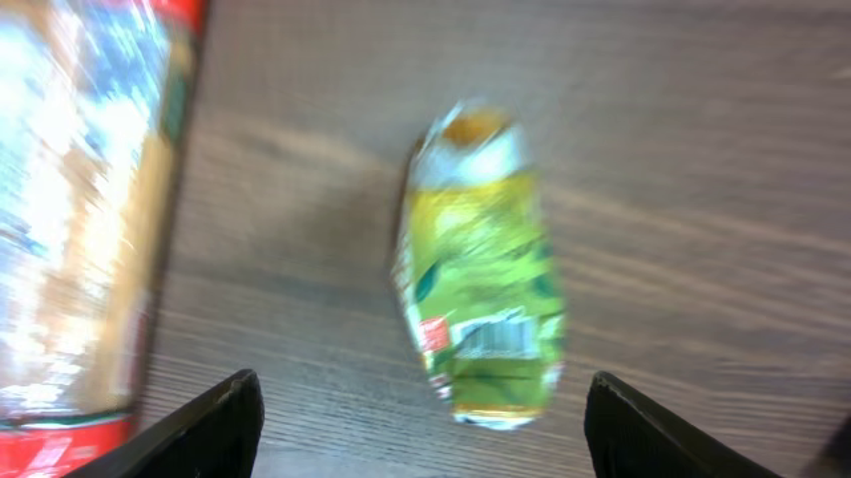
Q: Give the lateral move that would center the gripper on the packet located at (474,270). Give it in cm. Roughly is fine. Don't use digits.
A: right two centimetres
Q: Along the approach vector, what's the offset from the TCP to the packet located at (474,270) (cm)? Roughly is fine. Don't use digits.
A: eight centimetres
